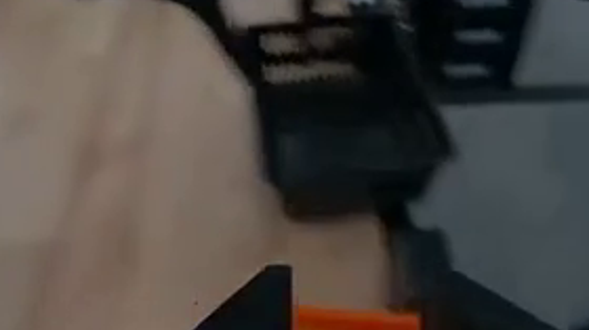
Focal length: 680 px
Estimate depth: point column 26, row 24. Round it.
61 cm.
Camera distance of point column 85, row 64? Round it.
57 cm.
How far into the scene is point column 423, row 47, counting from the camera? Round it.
78 cm.
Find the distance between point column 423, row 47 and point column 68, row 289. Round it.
52 cm.
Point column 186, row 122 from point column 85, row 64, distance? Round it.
12 cm.
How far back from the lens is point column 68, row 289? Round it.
41 cm.
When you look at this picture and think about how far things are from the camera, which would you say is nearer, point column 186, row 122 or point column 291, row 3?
Point column 186, row 122.
